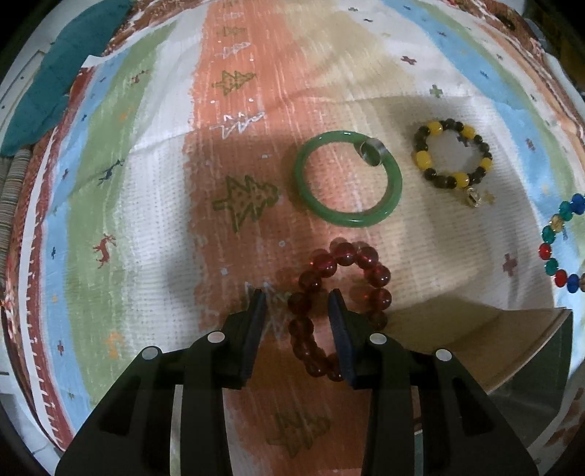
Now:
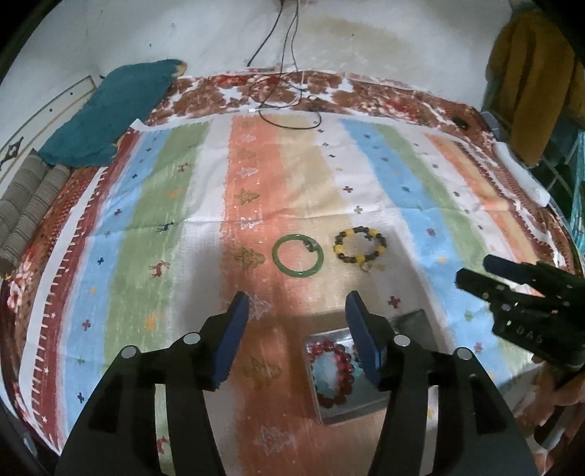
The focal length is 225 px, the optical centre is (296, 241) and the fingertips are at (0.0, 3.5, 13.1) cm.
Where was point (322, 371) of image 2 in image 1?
out of view
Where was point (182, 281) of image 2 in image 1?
[136, 267]
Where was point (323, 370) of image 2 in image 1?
out of view
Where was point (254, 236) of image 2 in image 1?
[251, 147]
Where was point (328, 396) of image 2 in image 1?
out of view
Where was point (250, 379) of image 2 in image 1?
[277, 447]
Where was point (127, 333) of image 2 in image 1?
[94, 363]
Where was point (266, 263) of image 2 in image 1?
[283, 203]
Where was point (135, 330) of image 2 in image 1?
[100, 358]
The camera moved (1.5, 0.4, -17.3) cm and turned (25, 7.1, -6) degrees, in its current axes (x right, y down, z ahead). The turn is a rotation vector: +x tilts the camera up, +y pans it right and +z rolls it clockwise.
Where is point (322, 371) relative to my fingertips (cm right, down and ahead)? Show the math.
Match in image 1: out of view, so can't triangulate
Estimated depth ≈ 17.6 cm
Right of the camera ≈ 2.3 cm
Down from the camera ≈ 11.6 cm
Offset = (right, down, depth) − fingertips = (2.3, 11.6, 17.6) − (0.0, 3.5, 13.1) = (2.3, 8.1, 4.5) cm
Between the fingers? no
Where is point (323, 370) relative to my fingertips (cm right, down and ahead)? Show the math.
Match in image 1: out of view, so can't triangulate
Estimated depth ≈ 17.6 cm
Right of the camera ≈ 2.4 cm
Down from the camera ≈ 11.4 cm
Offset = (right, down, depth) − fingertips = (2.4, 11.4, 17.6) − (0.0, 3.5, 13.1) = (2.4, 7.9, 4.5) cm
Between the fingers? no
